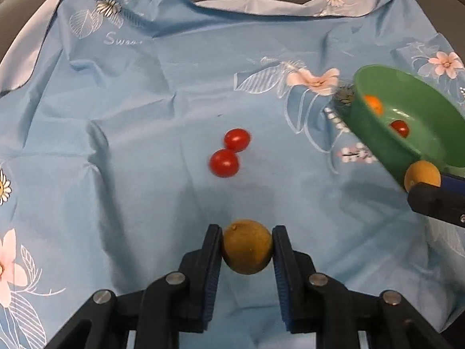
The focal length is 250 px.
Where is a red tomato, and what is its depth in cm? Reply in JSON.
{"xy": [223, 163], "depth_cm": 23.9}
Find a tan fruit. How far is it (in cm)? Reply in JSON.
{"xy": [245, 238], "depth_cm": 10.4}
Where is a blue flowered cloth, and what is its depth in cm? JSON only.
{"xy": [86, 185], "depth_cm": 19.3}
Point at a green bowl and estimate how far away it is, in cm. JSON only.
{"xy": [440, 138], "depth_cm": 30.4}
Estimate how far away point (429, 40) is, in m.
0.546
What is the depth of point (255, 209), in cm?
23.4
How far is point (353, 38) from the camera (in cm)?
52.5
